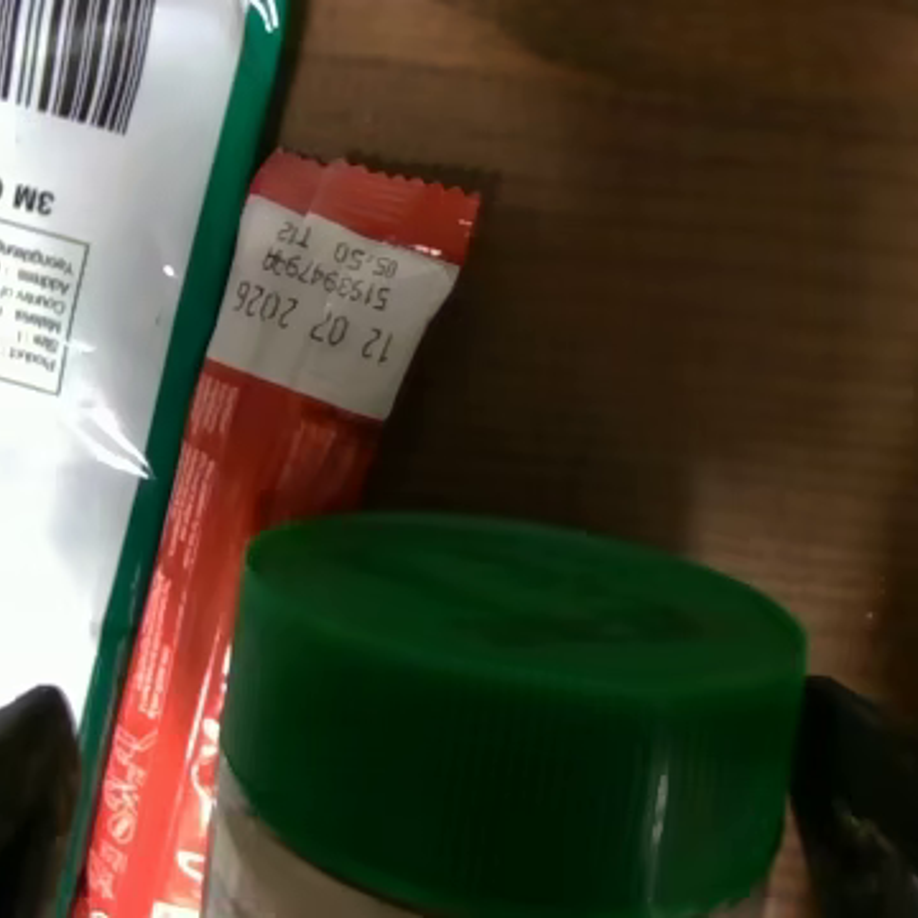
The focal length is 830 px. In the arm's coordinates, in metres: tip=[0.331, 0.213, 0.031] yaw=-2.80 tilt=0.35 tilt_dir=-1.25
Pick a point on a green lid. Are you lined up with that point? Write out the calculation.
Green lid: pixel (511, 699)
Spot straight below the gripper: (414, 758)
Error right in the image ≈ 0.008 m
Error up in the image ≈ 0.016 m
Image right, in the arm's axes = (cos(yaw), sin(yaw)) = (cos(-2.80), sin(-2.80)) = (-0.942, -0.335)
Image up, in the arm's axes = (-sin(yaw), cos(yaw)) = (0.335, -0.942)
Move = error right × image right + error up × image up = 0.008 × (-0.942, -0.335) + 0.016 × (0.335, -0.942) = (-0.002, -0.018) m
Goal = tip + move = (0.331, 0.213) + (-0.002, -0.018) = (0.329, 0.195) m
Distance to move = √((-0.002)² + (-0.018)²) = 0.018 m
Lined up (within 0.02 m)? 0.018 < 0.02, so yes
